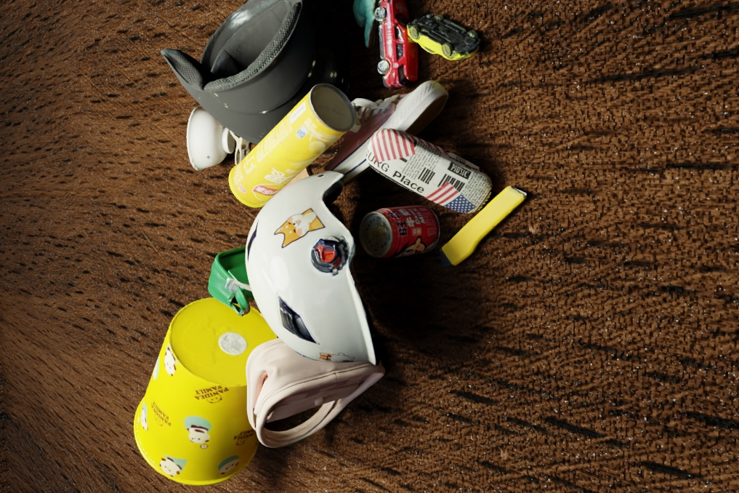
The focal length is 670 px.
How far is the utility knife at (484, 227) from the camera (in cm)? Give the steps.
Edge pixels: (519, 189), (443, 265)
Actual size across the line of sight: about 13.4 cm
Apparent size = sqrt((519 - 443)^2 + (265 - 189)^2) = 107 px
Distance from the camera = focal length * actual size / apparent size = 670 * 13.4 / 107 = 83.9 cm
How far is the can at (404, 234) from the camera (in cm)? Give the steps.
Edge pixels: (358, 235), (440, 229)
Actual size across the line of sight: about 10.8 cm
Apparent size = sqrt((440 - 358)^2 + (235 - 229)^2) = 82 px
Distance from the camera = focal length * actual size / apparent size = 670 * 10.8 / 82 = 88.2 cm
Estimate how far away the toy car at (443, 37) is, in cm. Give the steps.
Edge pixels: (410, 22), (475, 52)
Actual size across the line of sight: about 9.0 cm
Apparent size = sqrt((475 - 410)^2 + (52 - 22)^2) = 72 px
Distance from the camera = focal length * actual size / apparent size = 670 * 9.0 / 72 = 83.8 cm
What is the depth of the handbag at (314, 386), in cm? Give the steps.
Edge pixels: (245, 372), (384, 371)
Actual size across the line of sight: about 21.0 cm
Apparent size = sqrt((384 - 245)^2 + (372 - 371)^2) = 139 px
Distance from the camera = focal length * actual size / apparent size = 670 * 21.0 / 139 = 101.2 cm
